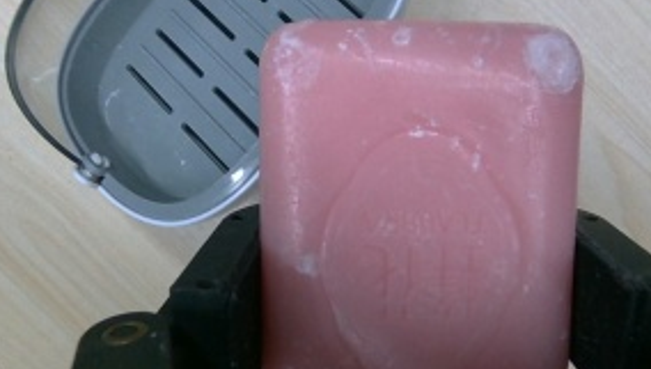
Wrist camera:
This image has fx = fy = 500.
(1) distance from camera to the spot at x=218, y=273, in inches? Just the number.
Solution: 2.9
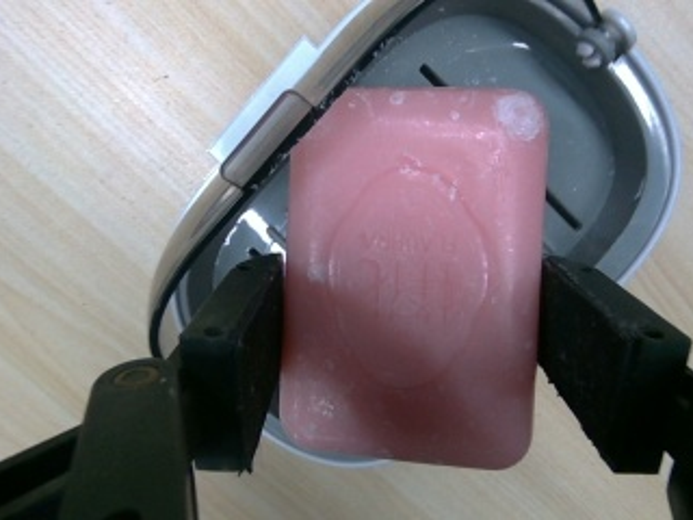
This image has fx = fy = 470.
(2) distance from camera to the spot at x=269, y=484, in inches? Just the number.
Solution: 7.6
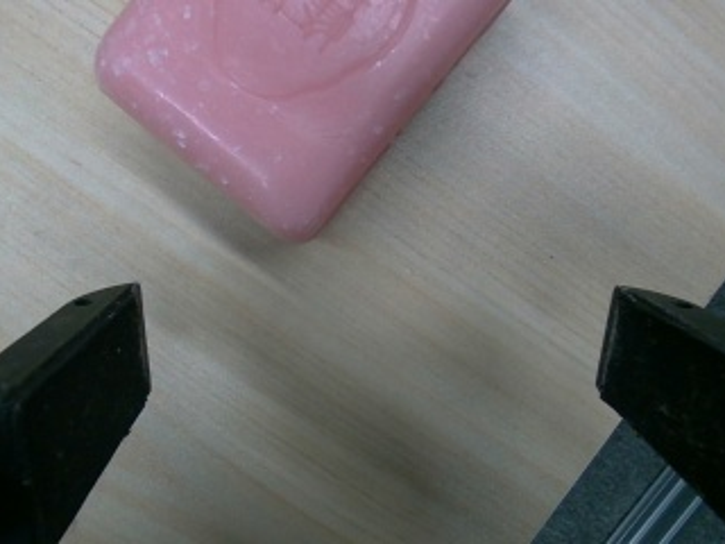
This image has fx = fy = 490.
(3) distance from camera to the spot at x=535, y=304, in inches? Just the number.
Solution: 5.0
